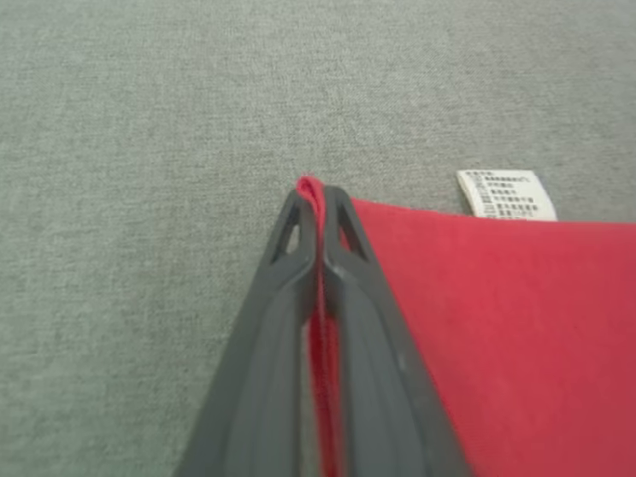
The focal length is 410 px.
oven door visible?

no

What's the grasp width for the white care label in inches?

Probably around 0.7 inches.

